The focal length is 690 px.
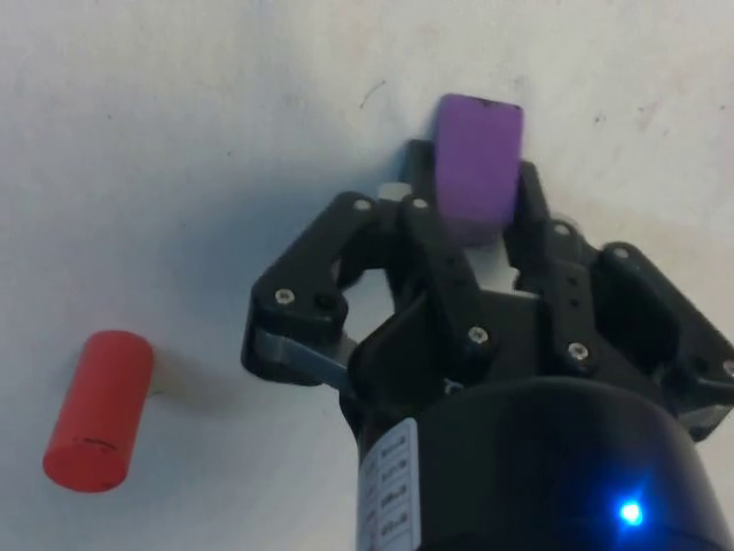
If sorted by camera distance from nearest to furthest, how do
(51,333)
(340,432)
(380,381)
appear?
1. (380,381)
2. (51,333)
3. (340,432)

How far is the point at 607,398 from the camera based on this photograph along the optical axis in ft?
0.39

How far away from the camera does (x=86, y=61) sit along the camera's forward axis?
0.22m

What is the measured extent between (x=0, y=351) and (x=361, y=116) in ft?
0.59

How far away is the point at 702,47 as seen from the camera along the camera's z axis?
9.16 inches

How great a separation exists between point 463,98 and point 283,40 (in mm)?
61

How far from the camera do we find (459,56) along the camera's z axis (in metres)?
0.23

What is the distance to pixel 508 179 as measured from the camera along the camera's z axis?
9.10 inches

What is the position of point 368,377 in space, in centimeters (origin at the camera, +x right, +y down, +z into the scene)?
(0.0, 1.8, 13.8)

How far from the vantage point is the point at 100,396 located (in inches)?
10.03

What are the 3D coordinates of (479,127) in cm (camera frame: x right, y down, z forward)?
(3.8, -5.4, 23.7)

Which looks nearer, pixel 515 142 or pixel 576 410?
pixel 576 410

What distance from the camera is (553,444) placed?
11.0 centimetres

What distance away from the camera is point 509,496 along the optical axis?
103 millimetres

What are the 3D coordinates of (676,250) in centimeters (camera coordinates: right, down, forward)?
(12.4, -1.5, 28.3)

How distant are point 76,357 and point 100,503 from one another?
10.1 cm

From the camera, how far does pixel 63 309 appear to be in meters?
0.28

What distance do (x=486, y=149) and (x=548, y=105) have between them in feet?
0.09

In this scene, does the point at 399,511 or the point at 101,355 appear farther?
the point at 101,355

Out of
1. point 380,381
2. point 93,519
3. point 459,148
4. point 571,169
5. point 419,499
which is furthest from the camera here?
point 93,519

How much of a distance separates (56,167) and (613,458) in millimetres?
209

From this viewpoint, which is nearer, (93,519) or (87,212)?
(87,212)

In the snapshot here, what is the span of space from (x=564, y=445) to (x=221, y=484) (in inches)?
10.90
